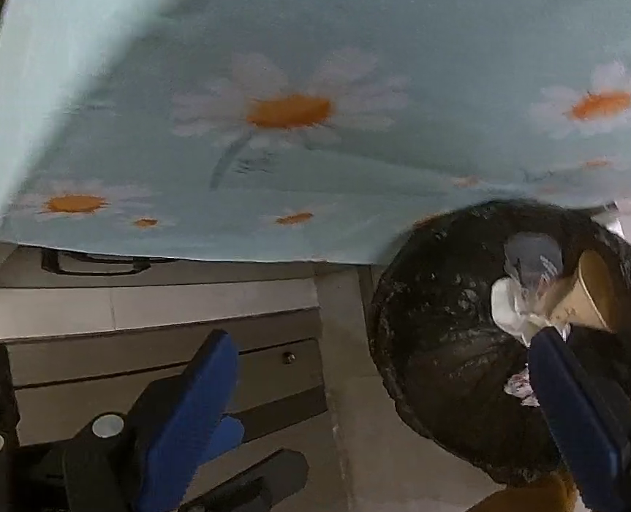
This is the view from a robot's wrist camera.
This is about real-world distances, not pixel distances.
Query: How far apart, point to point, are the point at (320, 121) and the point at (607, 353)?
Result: approximately 37.9 cm
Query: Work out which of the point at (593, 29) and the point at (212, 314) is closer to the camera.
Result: the point at (593, 29)
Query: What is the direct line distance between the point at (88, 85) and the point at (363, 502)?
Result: approximately 124.8 cm
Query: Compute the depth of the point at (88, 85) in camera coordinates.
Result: approximately 8.1 cm
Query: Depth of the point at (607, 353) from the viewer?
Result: approximately 35.0 cm
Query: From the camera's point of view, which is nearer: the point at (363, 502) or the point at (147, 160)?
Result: the point at (147, 160)
